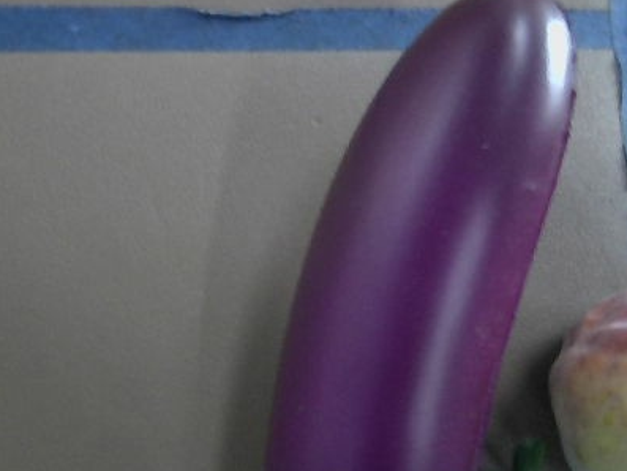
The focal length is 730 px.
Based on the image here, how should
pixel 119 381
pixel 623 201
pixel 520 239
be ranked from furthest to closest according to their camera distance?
pixel 623 201 > pixel 119 381 > pixel 520 239

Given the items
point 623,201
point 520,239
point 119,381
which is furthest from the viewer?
point 623,201

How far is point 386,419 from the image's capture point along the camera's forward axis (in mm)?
130

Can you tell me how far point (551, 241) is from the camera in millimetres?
181

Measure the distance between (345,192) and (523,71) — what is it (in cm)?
3.9

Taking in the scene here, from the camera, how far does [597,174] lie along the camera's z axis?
185 mm

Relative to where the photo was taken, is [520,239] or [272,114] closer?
[520,239]

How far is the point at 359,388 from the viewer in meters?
0.131

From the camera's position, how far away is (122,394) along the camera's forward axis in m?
0.157

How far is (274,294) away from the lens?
0.166 m

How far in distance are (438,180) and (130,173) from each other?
0.225ft

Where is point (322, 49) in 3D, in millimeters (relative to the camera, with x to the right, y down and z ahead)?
(2, -43, 173)

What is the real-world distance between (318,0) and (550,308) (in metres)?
0.092

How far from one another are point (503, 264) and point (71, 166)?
0.302 feet

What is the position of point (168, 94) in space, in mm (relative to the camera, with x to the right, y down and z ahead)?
(-32, -31, 164)

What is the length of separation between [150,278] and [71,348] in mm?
22

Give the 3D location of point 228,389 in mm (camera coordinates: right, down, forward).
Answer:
(-19, 34, 162)

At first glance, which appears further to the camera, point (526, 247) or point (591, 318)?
point (591, 318)

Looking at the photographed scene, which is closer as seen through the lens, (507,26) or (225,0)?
(507,26)

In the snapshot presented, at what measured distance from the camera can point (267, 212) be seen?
16.7cm

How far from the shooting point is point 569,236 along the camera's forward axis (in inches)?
7.18

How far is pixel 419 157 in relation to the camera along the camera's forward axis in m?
0.134

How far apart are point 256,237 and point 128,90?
1.68 inches
